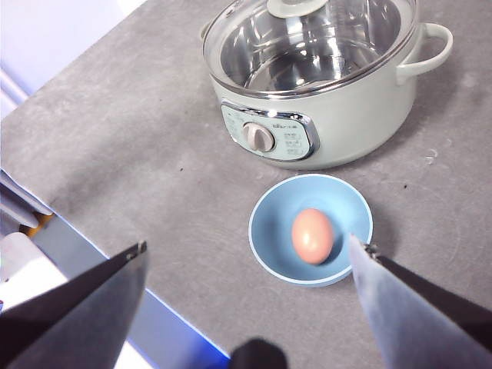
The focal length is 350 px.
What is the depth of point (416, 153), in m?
0.42
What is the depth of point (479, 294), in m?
0.31
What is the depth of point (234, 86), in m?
0.37
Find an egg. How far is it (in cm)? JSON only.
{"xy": [313, 236], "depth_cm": 34.9}
